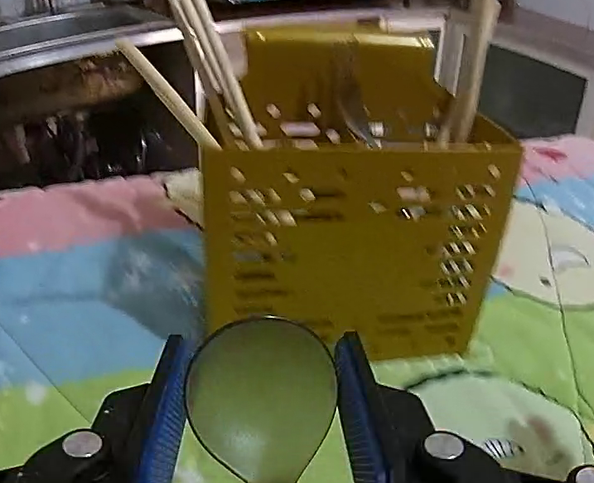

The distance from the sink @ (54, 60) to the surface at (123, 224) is 65.8 cm.
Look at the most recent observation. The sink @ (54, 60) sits 83.1 cm from the camera.
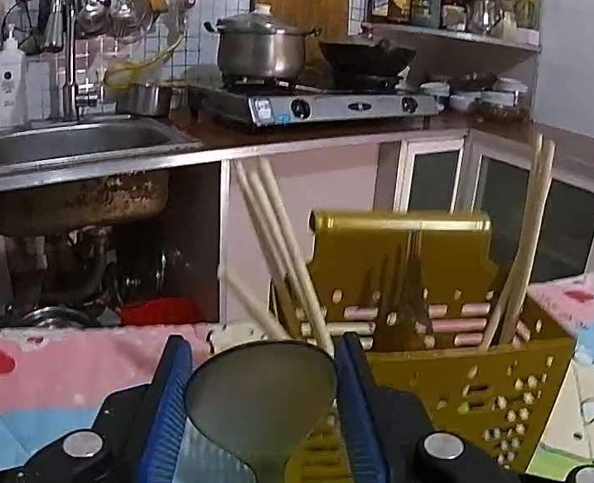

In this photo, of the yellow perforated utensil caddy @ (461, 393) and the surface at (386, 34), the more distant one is the surface at (386, 34).
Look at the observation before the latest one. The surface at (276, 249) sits 23.1 cm from the camera.
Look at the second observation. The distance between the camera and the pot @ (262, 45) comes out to 125.2 cm.
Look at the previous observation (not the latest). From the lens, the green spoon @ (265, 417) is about 10.9 cm away.
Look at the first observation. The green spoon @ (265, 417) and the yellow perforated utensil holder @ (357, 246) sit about 13.7 cm from each other.
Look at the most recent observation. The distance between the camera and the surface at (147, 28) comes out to 138.1 cm.
